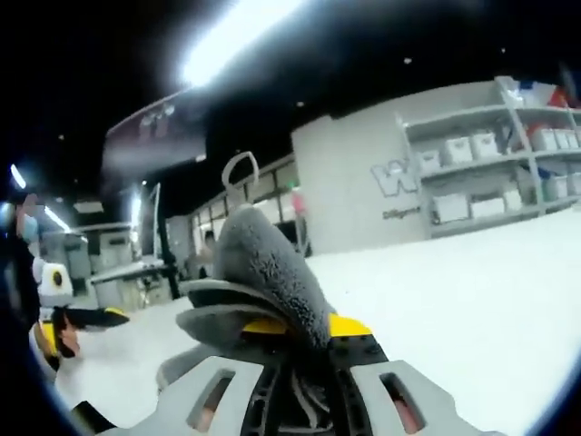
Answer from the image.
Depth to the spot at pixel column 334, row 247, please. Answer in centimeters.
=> That's 284.1 centimeters.
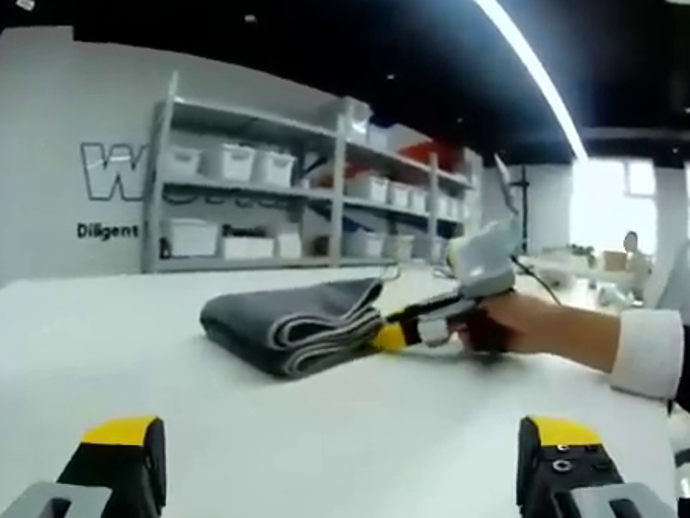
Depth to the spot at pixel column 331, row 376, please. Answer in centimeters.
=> That's 29.2 centimeters.
